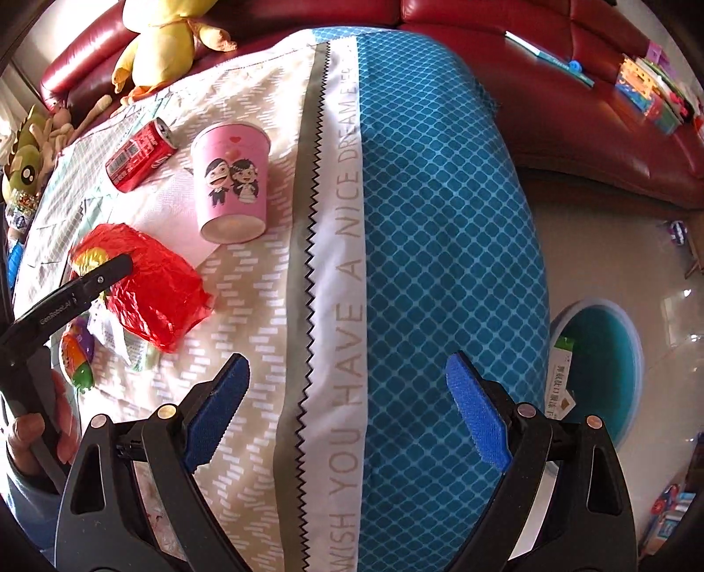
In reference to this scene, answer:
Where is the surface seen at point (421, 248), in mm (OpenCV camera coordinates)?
(54, -26, 194)

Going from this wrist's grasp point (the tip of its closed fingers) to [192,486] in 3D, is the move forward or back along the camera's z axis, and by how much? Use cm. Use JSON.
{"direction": "back", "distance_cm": 8.7}

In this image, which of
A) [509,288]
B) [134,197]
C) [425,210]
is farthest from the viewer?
[134,197]

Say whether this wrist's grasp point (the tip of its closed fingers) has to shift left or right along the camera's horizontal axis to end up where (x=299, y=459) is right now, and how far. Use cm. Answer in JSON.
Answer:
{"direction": "left", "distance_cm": 3.3}

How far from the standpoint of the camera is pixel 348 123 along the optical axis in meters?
0.239

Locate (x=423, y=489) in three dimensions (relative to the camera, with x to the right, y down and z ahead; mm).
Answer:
(53, 144, 142)

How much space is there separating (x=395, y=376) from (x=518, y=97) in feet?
1.879

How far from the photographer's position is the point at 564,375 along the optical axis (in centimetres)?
28.9

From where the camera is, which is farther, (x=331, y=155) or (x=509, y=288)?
(x=331, y=155)

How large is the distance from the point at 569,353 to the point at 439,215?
32.2 cm

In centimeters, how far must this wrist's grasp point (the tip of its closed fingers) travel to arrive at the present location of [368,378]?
4.9

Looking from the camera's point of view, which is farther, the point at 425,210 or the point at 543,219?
the point at 543,219

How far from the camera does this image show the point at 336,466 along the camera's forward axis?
5.90 inches

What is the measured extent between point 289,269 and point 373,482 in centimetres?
16.7

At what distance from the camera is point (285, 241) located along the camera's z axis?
206 millimetres

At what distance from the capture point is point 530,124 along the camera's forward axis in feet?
1.216

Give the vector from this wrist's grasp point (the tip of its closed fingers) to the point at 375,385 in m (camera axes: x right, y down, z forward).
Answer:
(0.017, 0.030, 0.038)

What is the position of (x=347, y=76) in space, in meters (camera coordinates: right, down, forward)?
(-0.001, -0.256, 0.264)

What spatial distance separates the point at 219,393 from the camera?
84mm

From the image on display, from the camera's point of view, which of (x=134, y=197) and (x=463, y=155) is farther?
(x=134, y=197)

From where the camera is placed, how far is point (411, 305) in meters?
0.186

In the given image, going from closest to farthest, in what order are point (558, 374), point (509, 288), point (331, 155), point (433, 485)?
point (433, 485), point (509, 288), point (331, 155), point (558, 374)

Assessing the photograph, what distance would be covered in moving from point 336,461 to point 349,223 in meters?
0.169

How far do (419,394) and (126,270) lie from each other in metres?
0.234

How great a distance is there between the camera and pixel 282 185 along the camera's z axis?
0.222m

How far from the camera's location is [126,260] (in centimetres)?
15.9

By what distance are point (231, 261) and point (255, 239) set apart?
0.027 m
